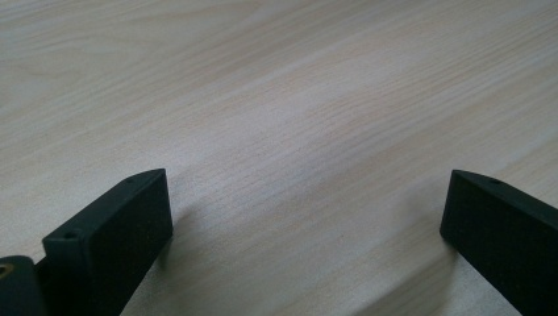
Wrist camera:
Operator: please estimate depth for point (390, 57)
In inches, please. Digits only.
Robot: 6.9
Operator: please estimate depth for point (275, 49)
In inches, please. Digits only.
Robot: 7.0
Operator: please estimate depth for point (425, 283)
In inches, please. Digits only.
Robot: 4.4
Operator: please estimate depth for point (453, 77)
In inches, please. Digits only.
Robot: 6.6
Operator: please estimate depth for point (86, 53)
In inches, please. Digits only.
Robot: 6.7
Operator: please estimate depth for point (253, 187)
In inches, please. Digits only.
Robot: 5.3
